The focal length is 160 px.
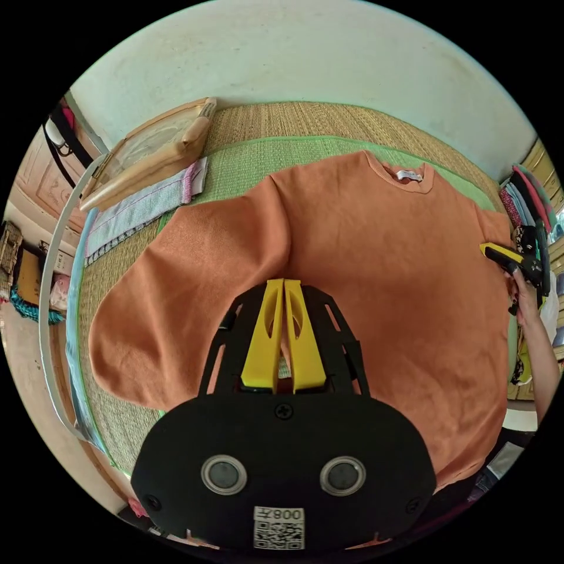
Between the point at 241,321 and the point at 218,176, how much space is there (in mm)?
284

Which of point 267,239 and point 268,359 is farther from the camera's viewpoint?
point 267,239

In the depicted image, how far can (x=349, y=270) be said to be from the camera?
202 millimetres

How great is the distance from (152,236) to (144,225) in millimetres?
38

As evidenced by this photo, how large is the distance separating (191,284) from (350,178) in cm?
29.3

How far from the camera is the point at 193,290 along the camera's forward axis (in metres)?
0.191

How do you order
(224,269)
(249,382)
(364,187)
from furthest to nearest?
1. (364,187)
2. (224,269)
3. (249,382)

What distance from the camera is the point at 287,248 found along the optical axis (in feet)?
0.592

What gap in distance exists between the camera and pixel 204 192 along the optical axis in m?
0.237

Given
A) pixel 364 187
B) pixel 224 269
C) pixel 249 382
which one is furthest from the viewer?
pixel 364 187

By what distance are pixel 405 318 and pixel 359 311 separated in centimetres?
7.5

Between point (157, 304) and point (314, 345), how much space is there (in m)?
0.190

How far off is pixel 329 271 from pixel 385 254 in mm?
93

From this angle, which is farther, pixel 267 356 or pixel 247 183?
pixel 247 183

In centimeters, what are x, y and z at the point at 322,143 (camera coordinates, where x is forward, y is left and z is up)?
(26.2, -8.1, 30.3)

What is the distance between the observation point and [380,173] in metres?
0.234

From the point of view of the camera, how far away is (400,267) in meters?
0.203

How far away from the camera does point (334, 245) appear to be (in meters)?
0.208

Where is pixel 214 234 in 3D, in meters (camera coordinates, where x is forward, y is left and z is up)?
(0.177, 0.081, 0.062)

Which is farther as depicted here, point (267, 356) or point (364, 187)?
point (364, 187)

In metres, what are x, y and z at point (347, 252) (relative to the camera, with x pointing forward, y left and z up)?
(0.207, -0.084, 0.045)

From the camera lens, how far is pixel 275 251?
179mm

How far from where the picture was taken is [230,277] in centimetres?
18.0
